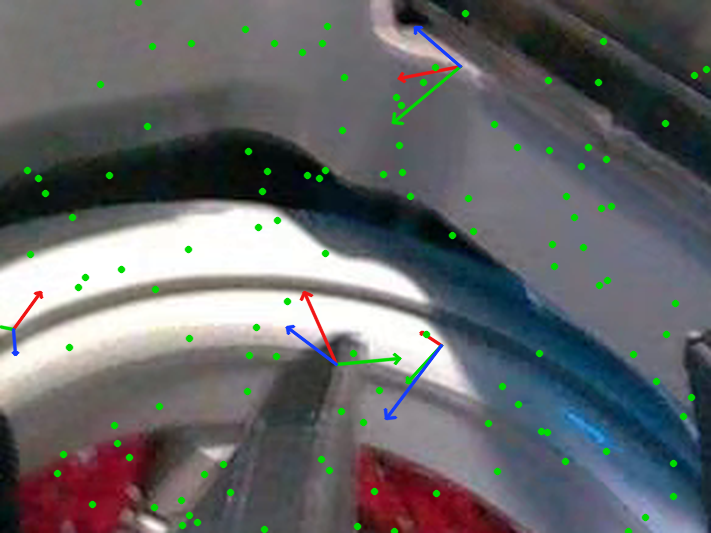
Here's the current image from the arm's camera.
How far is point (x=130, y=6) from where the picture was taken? The distance between the lens and point (x=130, y=6) is 342 millimeters.
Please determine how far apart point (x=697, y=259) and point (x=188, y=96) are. Between point (x=697, y=259) and point (x=188, y=96), the distance is 198 millimeters.
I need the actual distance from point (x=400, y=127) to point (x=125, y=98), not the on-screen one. In the real scene, point (x=400, y=127) and point (x=125, y=98) are separated by 107 millimeters, point to point.
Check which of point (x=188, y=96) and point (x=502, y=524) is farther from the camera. As for point (x=188, y=96) and point (x=502, y=524), the farther away is point (x=502, y=524).
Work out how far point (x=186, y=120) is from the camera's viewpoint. Seen from the camera, point (x=186, y=120) lies at a depth of 383 millimeters.
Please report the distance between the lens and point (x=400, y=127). Judging by eye, point (x=400, y=127) is 394 millimeters from the camera.
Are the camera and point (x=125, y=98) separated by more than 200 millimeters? Yes
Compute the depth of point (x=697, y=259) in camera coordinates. The estimated depth of point (x=697, y=259) from the camera is 336 millimeters.
